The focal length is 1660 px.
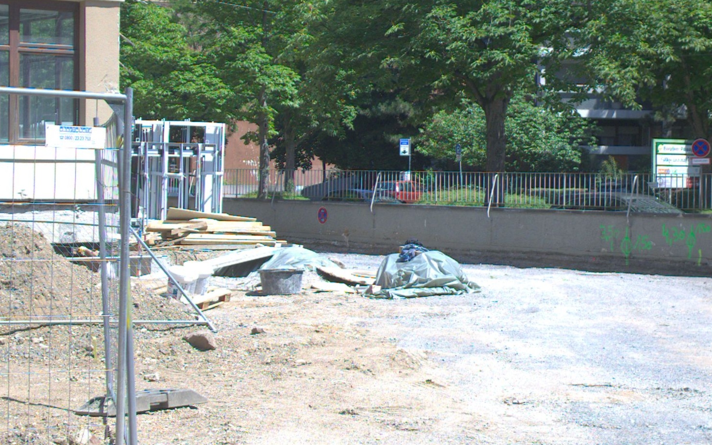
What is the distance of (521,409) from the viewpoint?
500 inches

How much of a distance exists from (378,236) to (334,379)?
25.1 m

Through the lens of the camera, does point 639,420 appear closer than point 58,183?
Yes

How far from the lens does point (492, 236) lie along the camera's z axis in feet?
116

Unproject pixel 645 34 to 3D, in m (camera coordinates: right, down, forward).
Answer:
(6.49, -4.17, 37.22)

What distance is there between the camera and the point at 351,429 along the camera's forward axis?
35.3ft

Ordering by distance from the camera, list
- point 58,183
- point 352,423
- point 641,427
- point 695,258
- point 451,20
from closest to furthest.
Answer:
1. point 352,423
2. point 641,427
3. point 58,183
4. point 695,258
5. point 451,20

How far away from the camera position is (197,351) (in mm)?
15534

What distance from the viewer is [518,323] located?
1962 centimetres

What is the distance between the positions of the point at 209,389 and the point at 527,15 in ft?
84.5

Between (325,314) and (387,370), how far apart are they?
6087mm

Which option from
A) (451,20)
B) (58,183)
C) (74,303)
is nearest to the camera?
(74,303)

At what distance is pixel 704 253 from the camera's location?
101ft

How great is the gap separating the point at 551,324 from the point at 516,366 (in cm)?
429

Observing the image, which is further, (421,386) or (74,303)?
(74,303)

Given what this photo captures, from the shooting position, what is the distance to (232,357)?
15.5 m

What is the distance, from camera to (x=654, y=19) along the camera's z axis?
38592 millimetres

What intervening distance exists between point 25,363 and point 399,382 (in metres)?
3.20

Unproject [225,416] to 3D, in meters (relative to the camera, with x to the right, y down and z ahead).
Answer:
(-0.87, 1.28, 11.08)

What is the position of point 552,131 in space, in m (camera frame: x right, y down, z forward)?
(8.41, -3.86, 71.13)

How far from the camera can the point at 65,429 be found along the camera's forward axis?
10.6m

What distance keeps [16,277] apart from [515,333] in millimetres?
5481

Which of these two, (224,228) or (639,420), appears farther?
(224,228)
